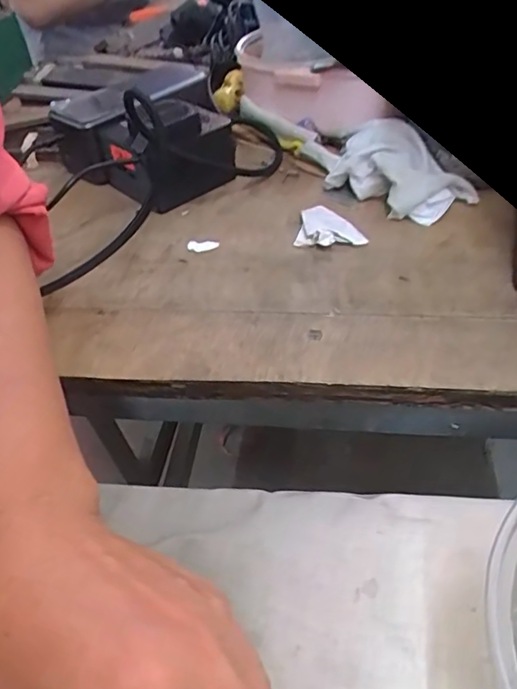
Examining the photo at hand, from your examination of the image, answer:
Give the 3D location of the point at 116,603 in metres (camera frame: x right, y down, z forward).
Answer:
(-0.042, 0.076, 0.163)

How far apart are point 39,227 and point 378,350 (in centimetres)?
18.3

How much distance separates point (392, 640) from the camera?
0.684 feet

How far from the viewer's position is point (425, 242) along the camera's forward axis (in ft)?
1.137

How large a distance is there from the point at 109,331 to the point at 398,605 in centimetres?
19.9

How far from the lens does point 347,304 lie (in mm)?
310

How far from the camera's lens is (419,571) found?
229mm

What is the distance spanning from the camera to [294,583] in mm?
226

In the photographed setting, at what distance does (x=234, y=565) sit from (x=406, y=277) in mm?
190

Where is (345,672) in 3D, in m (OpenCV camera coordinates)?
(0.032, 0.120, 0.201)

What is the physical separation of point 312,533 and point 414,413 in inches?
3.89

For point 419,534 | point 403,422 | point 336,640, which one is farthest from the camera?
point 403,422

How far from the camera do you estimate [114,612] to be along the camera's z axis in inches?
6.28

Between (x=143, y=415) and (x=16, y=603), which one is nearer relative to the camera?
(x=16, y=603)

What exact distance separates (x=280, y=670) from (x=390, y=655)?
41 mm

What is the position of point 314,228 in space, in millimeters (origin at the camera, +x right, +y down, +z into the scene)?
(36, -74, 352)

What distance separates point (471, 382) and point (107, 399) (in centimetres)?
19.0

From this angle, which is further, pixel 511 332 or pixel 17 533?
pixel 511 332

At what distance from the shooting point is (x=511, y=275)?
12.23 inches

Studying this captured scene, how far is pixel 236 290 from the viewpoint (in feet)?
1.061

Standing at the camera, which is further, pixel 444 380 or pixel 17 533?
pixel 444 380

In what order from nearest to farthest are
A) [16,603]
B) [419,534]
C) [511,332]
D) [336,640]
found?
[16,603] → [336,640] → [419,534] → [511,332]

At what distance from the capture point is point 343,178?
0.385 m
